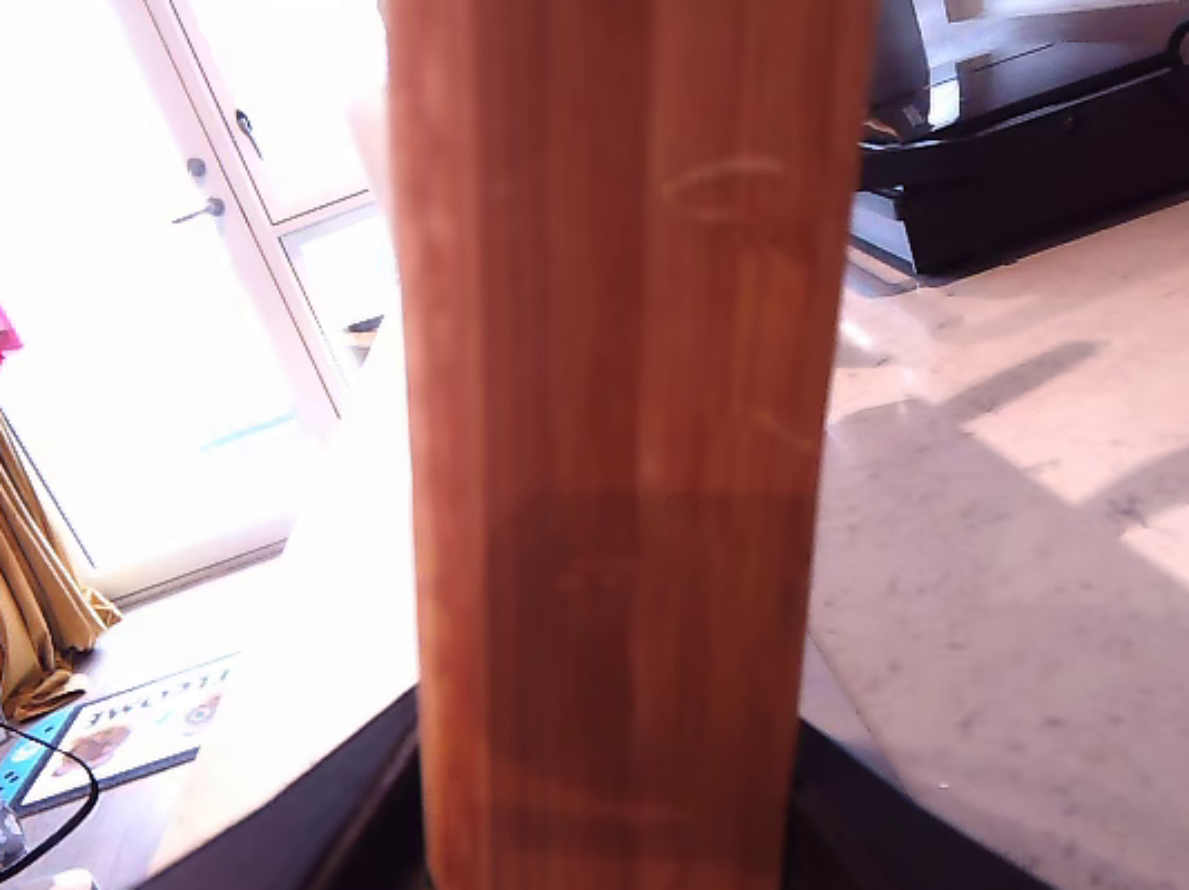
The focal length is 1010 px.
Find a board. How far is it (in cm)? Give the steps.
Pixel: (612, 516)
Opposite edges: (413, 492), (817, 492)
Size in the image = 817 − 413 = 404 px
Actual size ≈ 3.6 cm
Depth = focal length × actual size ÷ size in the image = 1010 × 3.6 ÷ 404 = 9.0 cm
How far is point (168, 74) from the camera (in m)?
2.458
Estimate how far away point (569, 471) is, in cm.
8.8
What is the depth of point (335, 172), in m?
2.626
